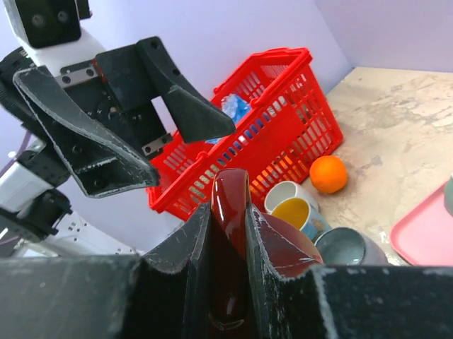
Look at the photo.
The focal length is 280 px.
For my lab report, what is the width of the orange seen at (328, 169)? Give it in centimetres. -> 7.1 cm
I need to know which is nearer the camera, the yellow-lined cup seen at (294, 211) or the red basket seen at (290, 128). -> The yellow-lined cup
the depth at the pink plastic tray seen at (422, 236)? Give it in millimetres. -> 406 mm
